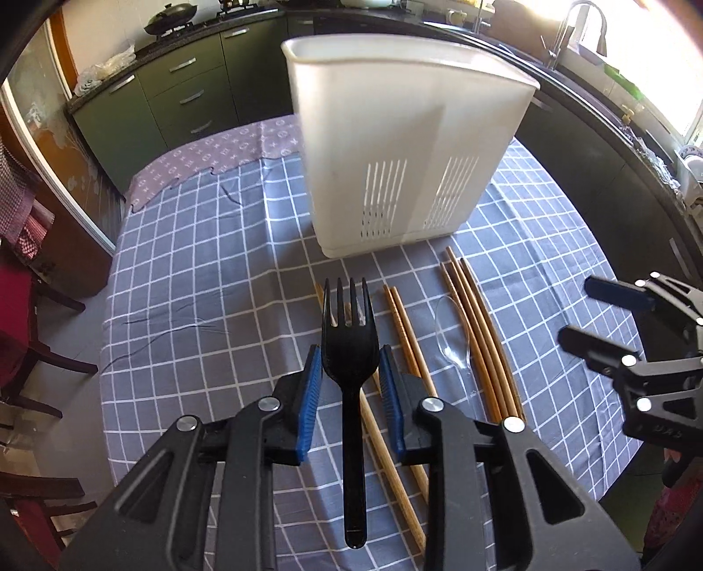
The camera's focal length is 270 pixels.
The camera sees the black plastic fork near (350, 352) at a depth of 12.0 cm.
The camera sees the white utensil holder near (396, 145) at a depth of 12.8 cm.
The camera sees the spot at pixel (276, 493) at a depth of 14.1 cm.
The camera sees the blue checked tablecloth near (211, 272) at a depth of 21.4 cm.
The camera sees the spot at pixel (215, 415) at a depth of 16.3 cm.
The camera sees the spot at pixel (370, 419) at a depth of 16.6 cm.
